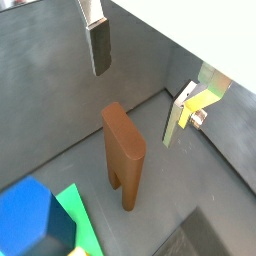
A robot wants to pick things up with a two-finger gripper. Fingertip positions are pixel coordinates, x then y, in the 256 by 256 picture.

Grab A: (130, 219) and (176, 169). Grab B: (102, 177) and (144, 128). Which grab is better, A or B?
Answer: B

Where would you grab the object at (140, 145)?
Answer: [[92, 132], [155, 162]]

